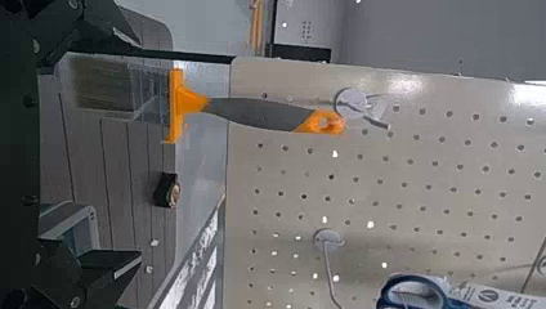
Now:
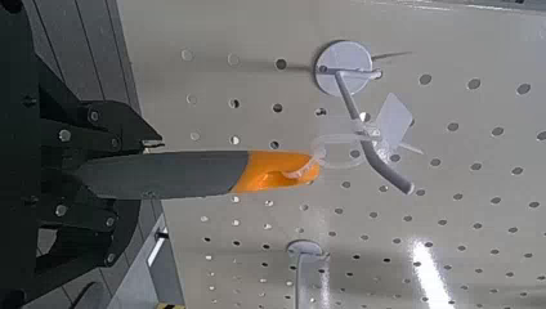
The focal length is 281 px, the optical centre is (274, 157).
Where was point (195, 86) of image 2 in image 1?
hidden
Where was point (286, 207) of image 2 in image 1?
[315, 199]
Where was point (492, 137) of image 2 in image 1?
[440, 143]
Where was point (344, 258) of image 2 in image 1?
[356, 245]
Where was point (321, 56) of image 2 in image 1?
[339, 95]
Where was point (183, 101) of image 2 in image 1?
hidden
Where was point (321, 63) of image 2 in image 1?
[339, 99]
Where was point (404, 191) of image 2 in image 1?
[388, 128]
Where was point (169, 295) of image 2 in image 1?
out of view
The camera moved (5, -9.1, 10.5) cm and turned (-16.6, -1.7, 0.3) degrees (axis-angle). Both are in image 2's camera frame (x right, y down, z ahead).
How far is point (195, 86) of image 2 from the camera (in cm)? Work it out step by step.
Match in image 1: hidden, so can't triangulate
Estimated depth ≈ 18.2 cm
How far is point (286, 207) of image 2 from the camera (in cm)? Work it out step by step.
Match in image 1: (315, 199)
Lens distortion: small
Corrected for the turn = (315, 199) rotated by (16.6, 1.7, -0.3) degrees = (324, 117)
Shift in y = 117 - 207 = -90 px
Pixels from centre = 117 - 157 = -40 px
Depth = (focal length * move down - pixels from centre * move ahead) / shift = (281 * (-9.1) - (-40) * 10.5) / (-90) = (-2557.1 - (-420)) / (-90) = -2137.1 / (-90) = 23.7 cm
